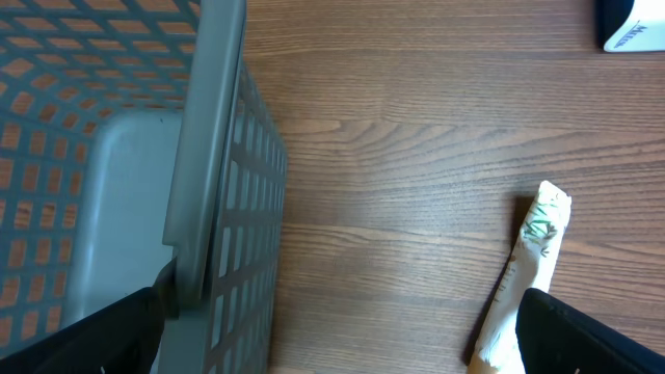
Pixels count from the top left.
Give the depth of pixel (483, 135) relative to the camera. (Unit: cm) Around 37.5 cm
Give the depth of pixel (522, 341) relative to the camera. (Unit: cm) Around 9.1 cm
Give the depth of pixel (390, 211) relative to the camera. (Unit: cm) Around 37.6 cm
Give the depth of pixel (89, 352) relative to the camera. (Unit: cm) Around 6.7 cm
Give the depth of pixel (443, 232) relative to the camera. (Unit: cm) Around 36.8 cm
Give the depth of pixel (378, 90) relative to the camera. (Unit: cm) Around 39.2 cm
